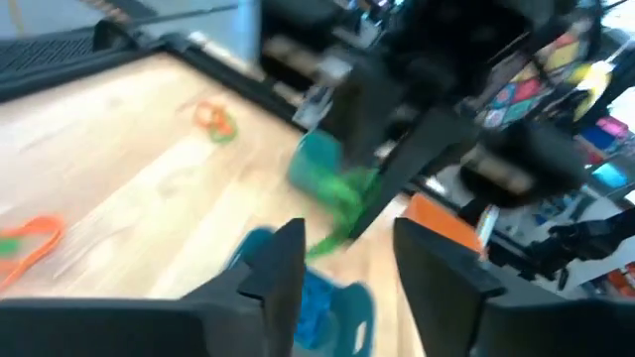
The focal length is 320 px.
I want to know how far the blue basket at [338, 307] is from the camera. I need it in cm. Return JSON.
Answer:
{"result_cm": 36.7}
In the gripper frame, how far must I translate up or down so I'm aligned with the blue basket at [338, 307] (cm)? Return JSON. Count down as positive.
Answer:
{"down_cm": 20.6}
